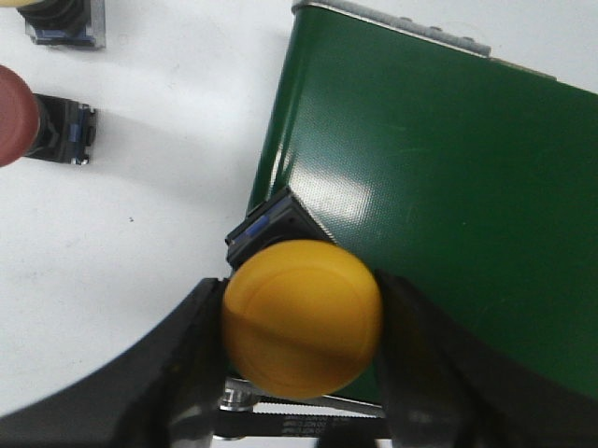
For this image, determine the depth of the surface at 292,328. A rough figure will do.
4 inches
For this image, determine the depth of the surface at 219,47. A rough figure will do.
10 inches
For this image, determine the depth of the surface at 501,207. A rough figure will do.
8 inches
